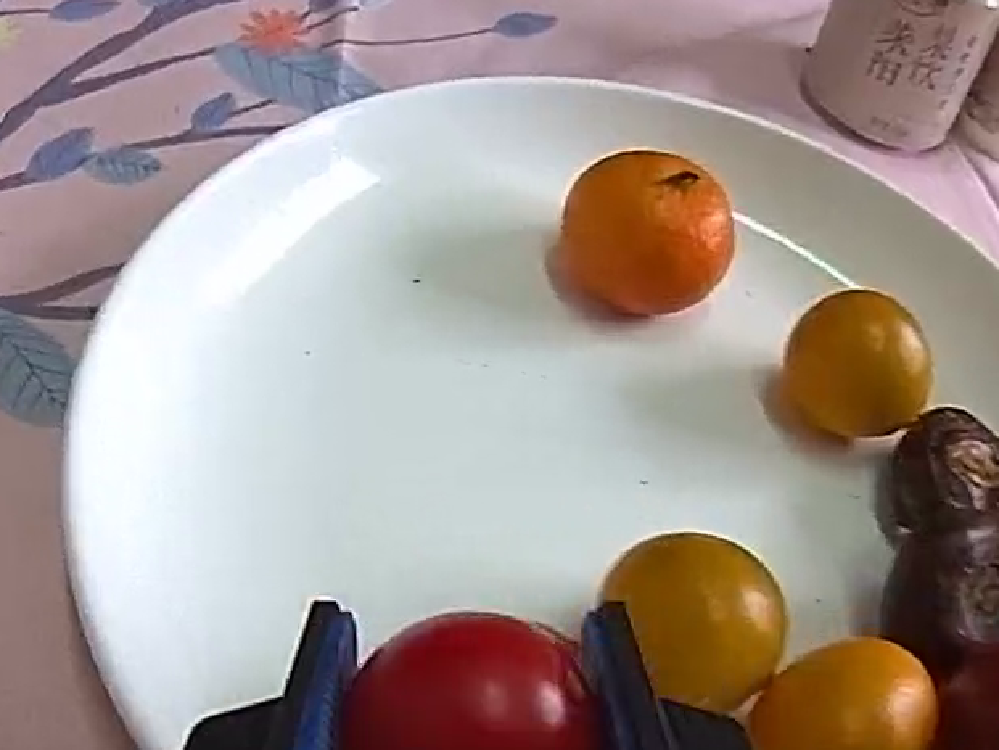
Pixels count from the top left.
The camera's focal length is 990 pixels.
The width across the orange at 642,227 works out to 4 cm.
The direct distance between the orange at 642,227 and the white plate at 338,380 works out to 8 cm.
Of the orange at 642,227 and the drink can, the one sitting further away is the drink can.
